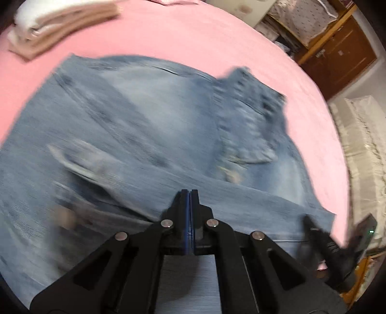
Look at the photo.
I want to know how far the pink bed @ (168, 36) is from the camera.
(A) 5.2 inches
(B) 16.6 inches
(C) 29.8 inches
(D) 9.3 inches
D

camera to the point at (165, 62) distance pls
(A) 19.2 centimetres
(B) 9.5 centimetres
A

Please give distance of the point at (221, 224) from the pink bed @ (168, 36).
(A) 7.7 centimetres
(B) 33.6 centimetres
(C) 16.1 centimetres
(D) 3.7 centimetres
B

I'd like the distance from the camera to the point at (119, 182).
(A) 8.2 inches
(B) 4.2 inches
B

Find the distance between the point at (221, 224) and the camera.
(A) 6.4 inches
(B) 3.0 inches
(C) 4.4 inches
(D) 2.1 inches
B

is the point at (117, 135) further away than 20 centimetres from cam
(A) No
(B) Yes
A

